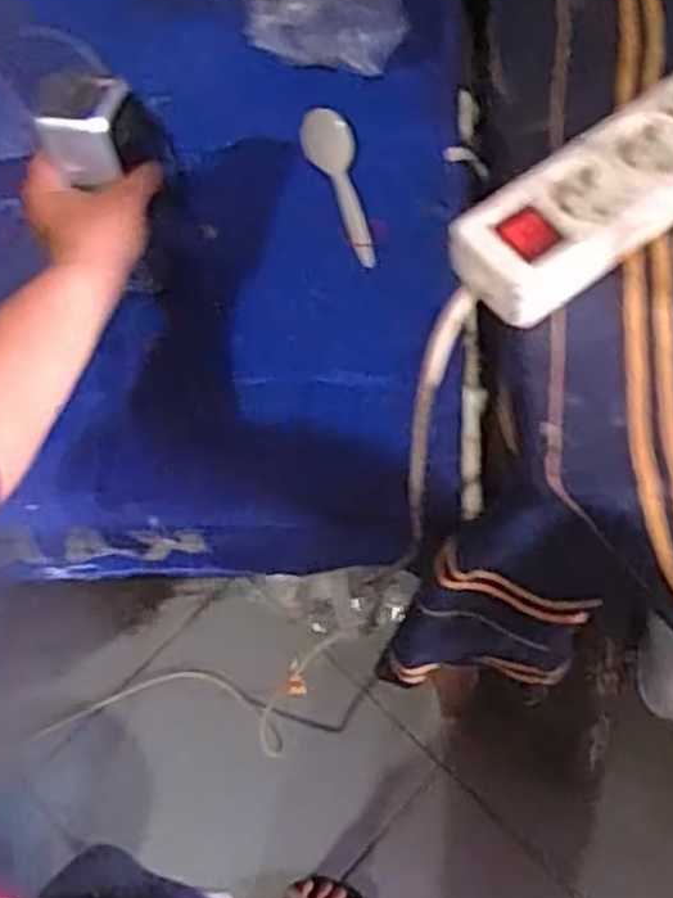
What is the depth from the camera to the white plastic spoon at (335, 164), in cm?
69.9
